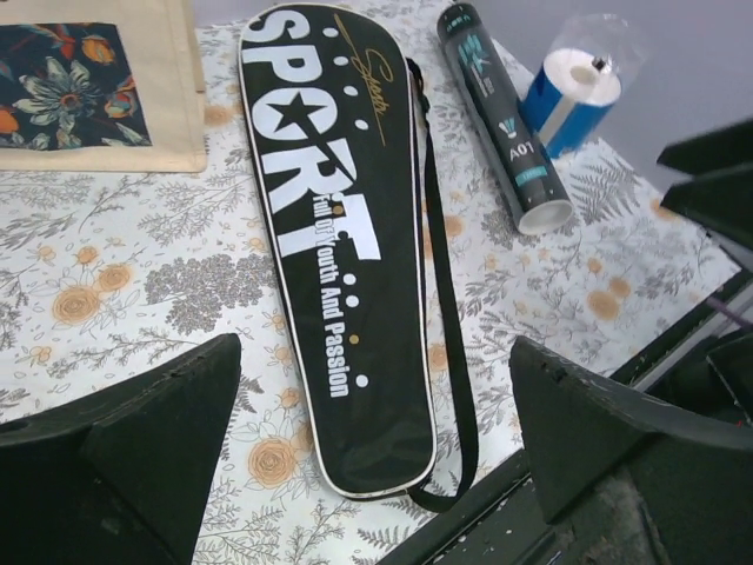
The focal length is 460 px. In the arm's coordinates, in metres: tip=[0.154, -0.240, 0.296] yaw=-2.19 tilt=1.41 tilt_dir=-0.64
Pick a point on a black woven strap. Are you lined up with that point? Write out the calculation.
Black woven strap: pixel (435, 503)
Where the gripper would land if lowered straight down: (313, 479)
Offset right in the image ≈ 0.098 m
Offset up in the image ≈ -0.017 m
Image right, in the arm's axes = (cos(yaw), sin(yaw)) = (cos(-2.19), sin(-2.19)) = (-0.580, -0.814)
Image up, in the arm's axes = (-sin(yaw), cos(yaw)) = (0.814, -0.580)
Move = offset right × image right + offset up × image up = 0.098 × (-0.580, -0.814) + (-0.017) × (0.814, -0.580) = (-0.071, -0.070) m
Target = tip + move = (0.154, -0.240) + (-0.071, -0.070) = (0.083, -0.310) m
Length of the move = √((-0.071)² + (-0.070)²) = 0.100 m
Lined up (within 0.02 m)? 0.100 ≥ 0.02, so no
